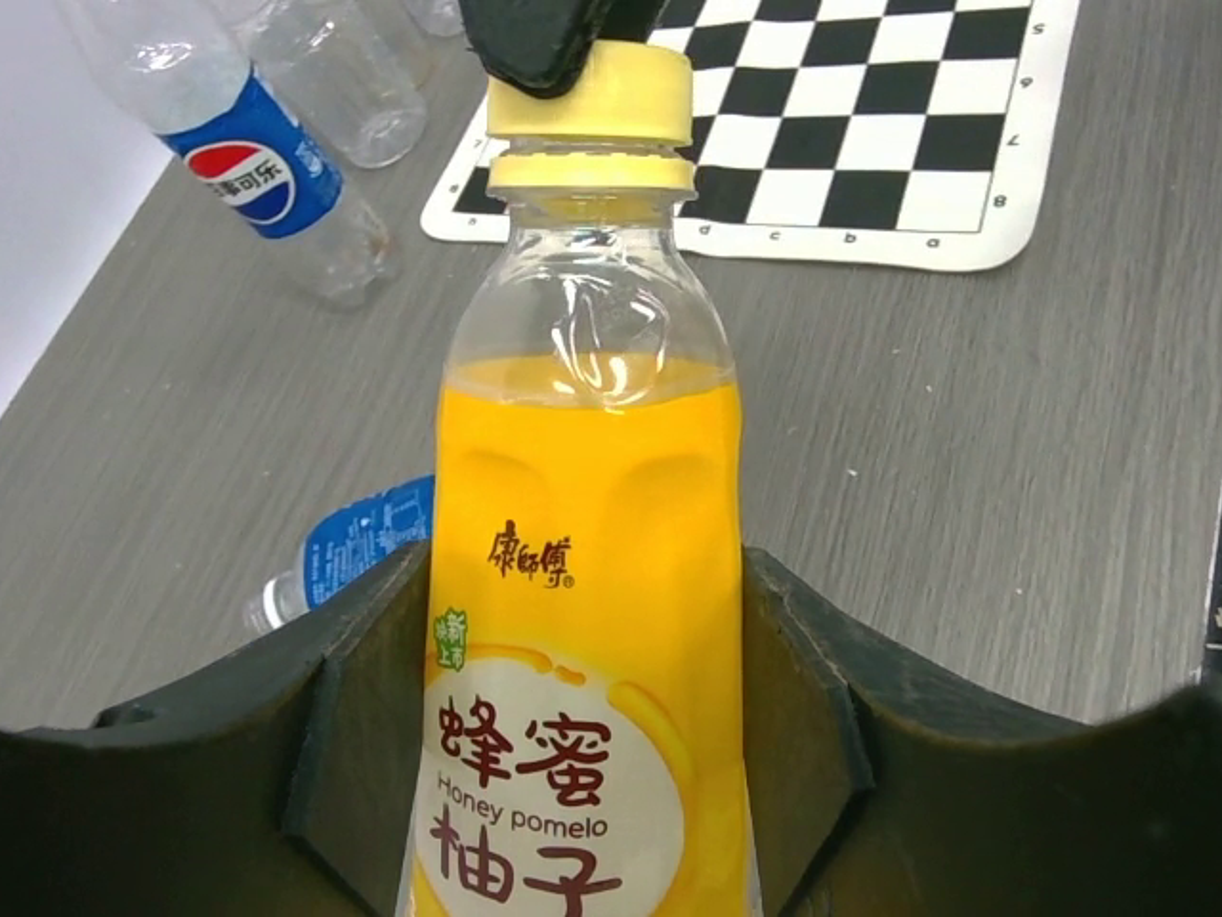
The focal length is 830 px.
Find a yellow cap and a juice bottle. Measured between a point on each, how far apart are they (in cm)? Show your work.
Yellow cap: pixel (631, 100), depth ≈ 10.9 cm
Juice bottle: pixel (579, 793), depth ≈ 12.0 cm
Gap in the image plane ≈ 9.6 cm
Depth gap = 12.0 - 10.9 = 1.1 cm
Total distance = √(gap in the image plane² + depth gap²) = √(9.6² + 1.1²) = 9.7 cm
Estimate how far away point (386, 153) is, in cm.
54.4
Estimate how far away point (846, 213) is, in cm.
40.4
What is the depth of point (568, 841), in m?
0.121
